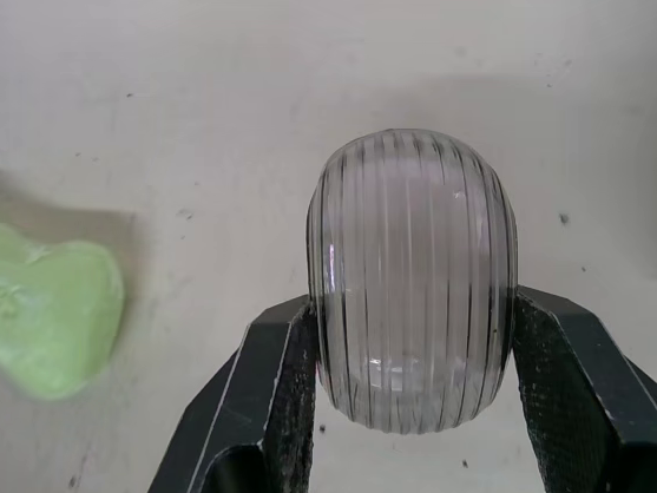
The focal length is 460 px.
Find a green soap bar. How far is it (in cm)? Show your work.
Pixel: (53, 296)
Endpoints: (55, 245), (55, 398)
Apparent size = 398 − 245 = 153 px
Physical size ≈ 4.8 cm
Depth = focal length × physical size / apparent size = 460 × 4.8 / 153 = 14.4 cm
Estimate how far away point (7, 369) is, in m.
0.144
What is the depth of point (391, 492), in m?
0.106
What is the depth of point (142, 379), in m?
0.149
